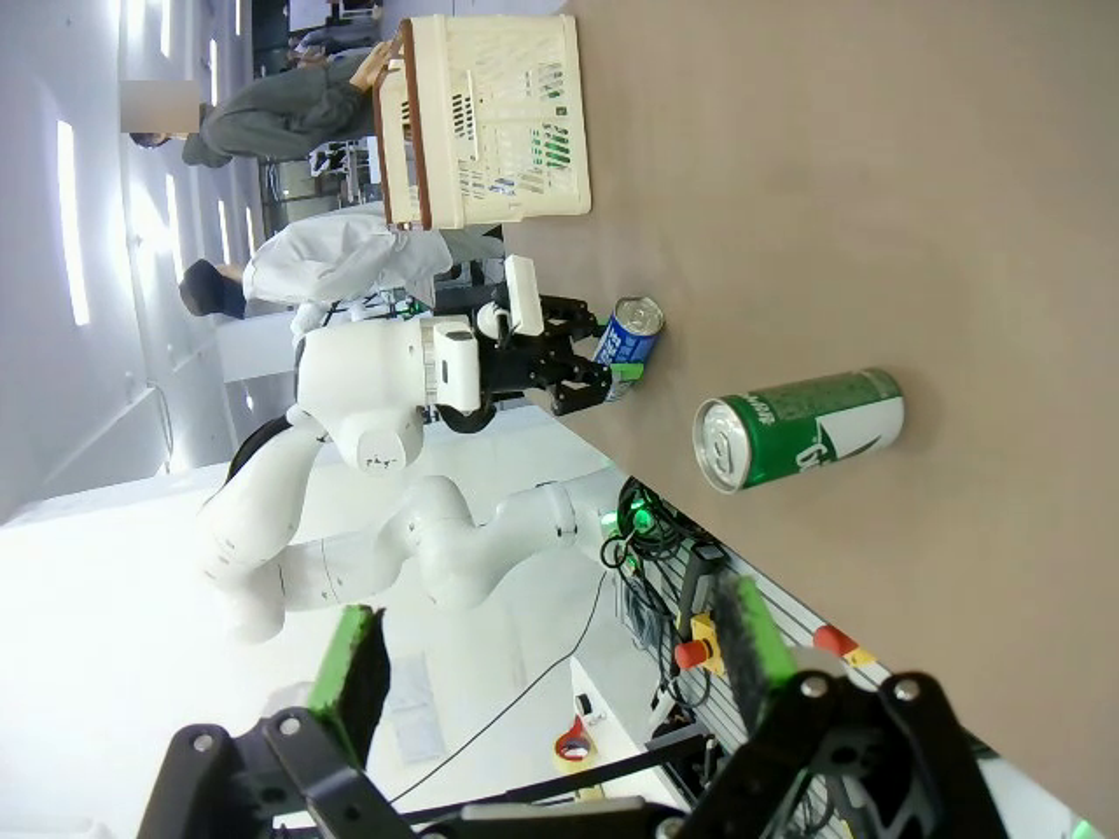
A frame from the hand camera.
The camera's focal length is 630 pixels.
width of the green drink can?
Approx. 1.9 inches.

How far does the basket at (x=476, y=95) sit from the green drink can at (x=756, y=437)?
Approx. 20.9 inches.

Looking at this photo, is the green drink can or the basket farther from where the picture was taken?
The basket.

